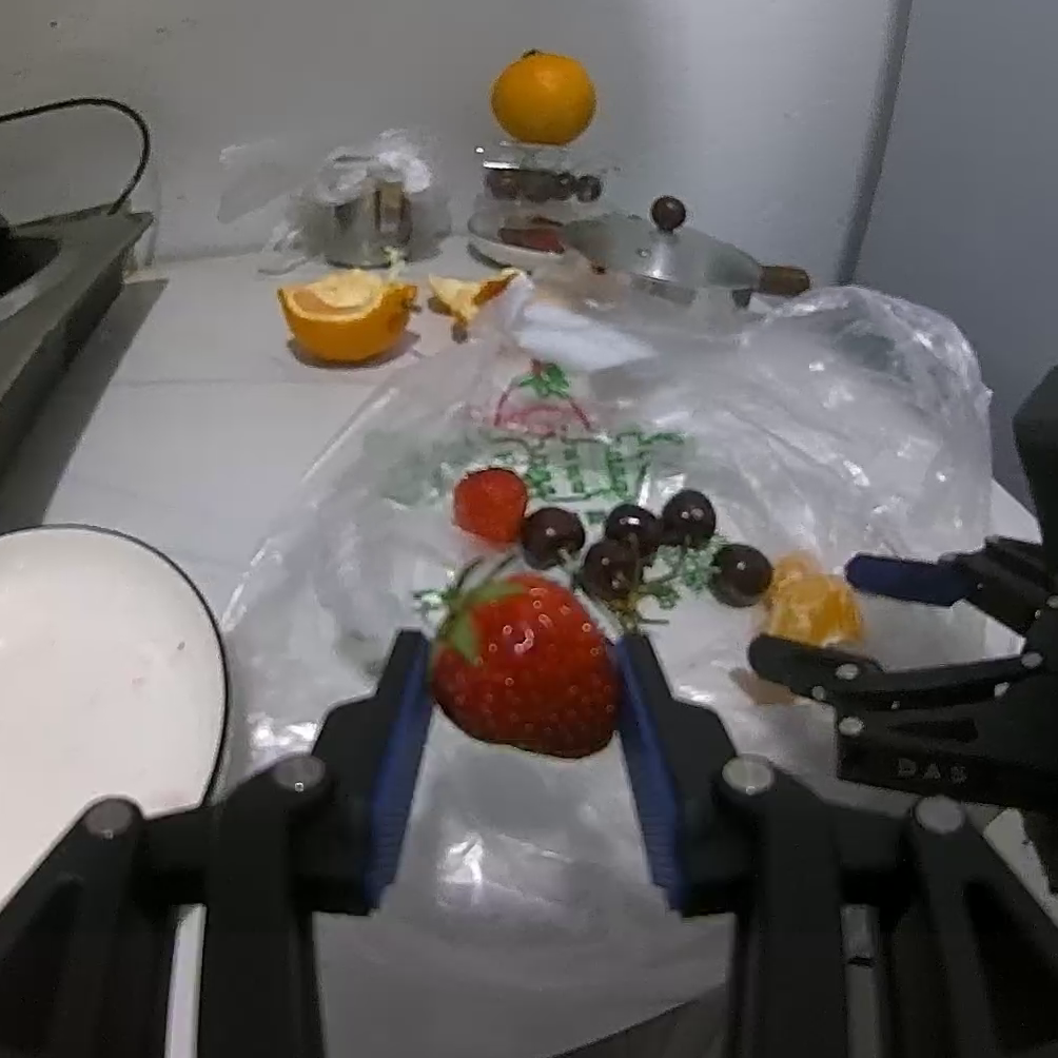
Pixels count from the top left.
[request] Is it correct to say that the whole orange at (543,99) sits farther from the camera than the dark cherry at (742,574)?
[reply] yes
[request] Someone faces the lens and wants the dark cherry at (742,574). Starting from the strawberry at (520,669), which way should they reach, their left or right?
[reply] left
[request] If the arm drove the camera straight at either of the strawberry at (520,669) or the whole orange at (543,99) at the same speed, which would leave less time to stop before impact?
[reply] the strawberry
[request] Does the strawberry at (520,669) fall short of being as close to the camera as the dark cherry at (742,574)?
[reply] no
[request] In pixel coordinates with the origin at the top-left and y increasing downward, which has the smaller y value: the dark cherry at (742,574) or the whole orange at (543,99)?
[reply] the whole orange
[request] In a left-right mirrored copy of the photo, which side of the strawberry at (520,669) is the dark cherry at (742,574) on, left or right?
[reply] left
